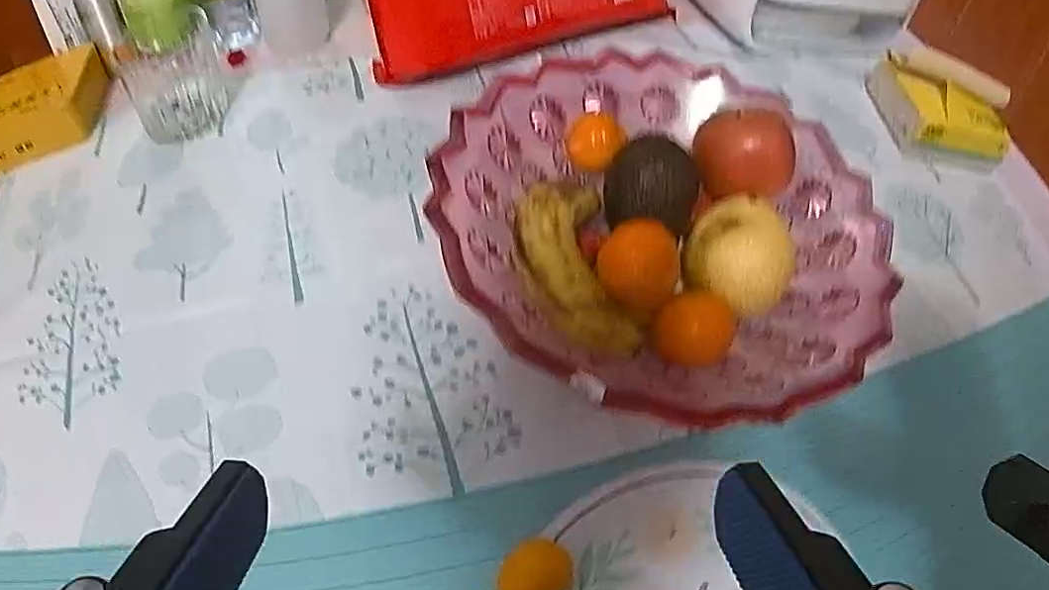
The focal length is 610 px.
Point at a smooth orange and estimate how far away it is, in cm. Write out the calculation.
Location: (638, 261)
Edge pixels: (610, 233), (672, 294)
Apparent size = sqrt((672 - 610)^2 + (294 - 233)^2) = 87 px
Real size ≈ 4.4 cm
Distance = focal length * real size / apparent size = 610 * 4.4 / 87 = 30.9 cm
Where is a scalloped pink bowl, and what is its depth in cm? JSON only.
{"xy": [809, 350], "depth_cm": 29.0}
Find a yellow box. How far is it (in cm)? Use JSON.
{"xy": [39, 109], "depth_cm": 40.4}
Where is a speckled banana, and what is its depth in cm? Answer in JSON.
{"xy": [550, 212], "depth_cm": 32.4}
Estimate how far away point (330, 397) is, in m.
0.323
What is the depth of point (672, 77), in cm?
39.6
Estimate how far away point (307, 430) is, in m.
0.311
